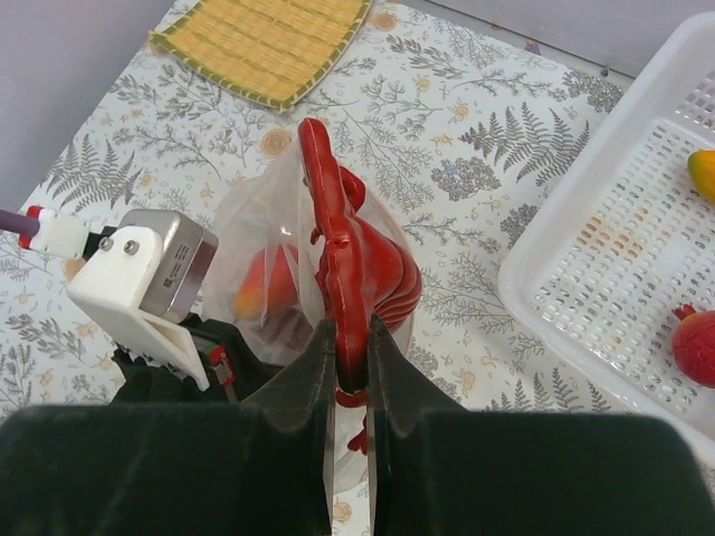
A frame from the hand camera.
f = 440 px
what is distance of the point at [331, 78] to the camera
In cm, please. 53.5
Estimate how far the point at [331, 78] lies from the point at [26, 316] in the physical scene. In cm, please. 45.0
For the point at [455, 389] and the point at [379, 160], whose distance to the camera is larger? point at [379, 160]
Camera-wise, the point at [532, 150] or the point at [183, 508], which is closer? point at [183, 508]
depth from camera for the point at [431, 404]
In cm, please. 8.0
